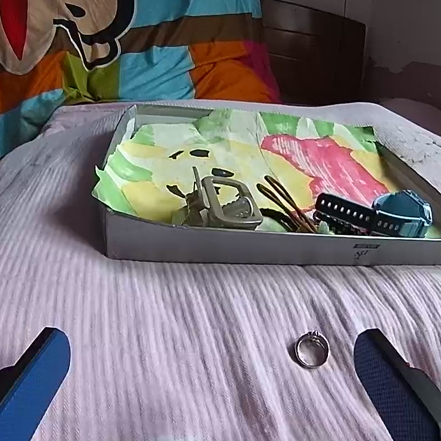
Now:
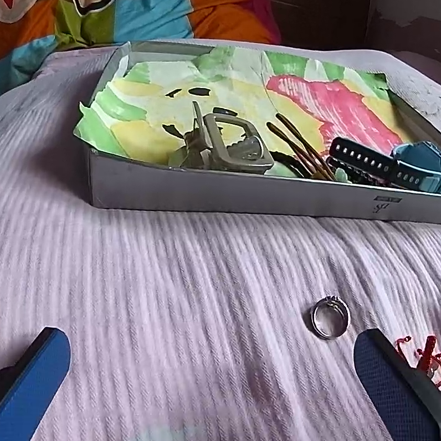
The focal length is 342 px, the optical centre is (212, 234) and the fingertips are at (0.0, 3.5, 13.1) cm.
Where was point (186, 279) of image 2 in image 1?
[188, 319]
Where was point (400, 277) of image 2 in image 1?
[378, 315]
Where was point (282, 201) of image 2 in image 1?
[271, 252]
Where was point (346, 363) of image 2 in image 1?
[327, 387]
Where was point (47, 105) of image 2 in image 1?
[63, 164]
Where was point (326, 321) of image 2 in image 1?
[309, 353]
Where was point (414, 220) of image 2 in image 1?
[395, 263]
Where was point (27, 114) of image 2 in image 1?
[45, 172]
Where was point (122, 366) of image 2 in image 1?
[135, 385]
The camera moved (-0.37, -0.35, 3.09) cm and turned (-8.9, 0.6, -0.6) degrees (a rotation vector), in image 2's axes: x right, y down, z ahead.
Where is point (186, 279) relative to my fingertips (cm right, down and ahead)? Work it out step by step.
In image 1: (188, 319)
Lens distortion: too large to triangulate
Depth by eye ≈ 15.4 cm
Right of the camera = (x − centre x) × depth ÷ focal length = (186 − 212) × 15.4 ÷ 342 = -1.2 cm
Down from the camera = (y − centre y) × depth ÷ focal length = (279 − 234) × 15.4 ÷ 342 = 2.0 cm
From the fingertips = (right, down, depth) − fingertips = (-1.2, 2.0, 15.4) − (0.0, 3.5, 13.1) = (-1.2, -1.5, 2.3) cm
Would the fingertips close on that exact spot? no
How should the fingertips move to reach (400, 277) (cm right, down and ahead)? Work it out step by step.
In image 1: (378, 315)
Lens distortion: too large to triangulate
Depth by eye ≈ 18.2 cm
Right of the camera ≈ 11.3 cm
Down from the camera ≈ 2.6 cm
From the fingertips = (right, down, depth) − fingertips = (11.3, 2.6, 18.2) − (0.0, 3.5, 13.1) = (11.3, -0.9, 5.1) cm
Would the fingertips close on that exact spot? no
